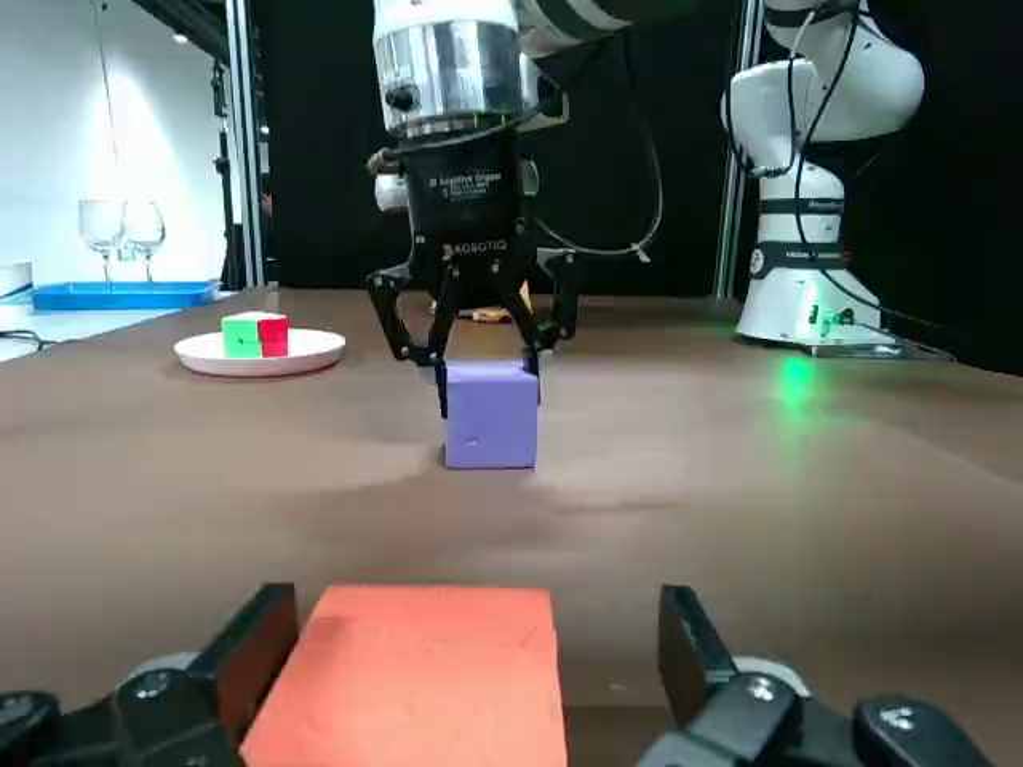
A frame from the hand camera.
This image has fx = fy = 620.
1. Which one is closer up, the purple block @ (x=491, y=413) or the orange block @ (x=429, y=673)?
orange block
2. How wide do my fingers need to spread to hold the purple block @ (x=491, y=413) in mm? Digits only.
58
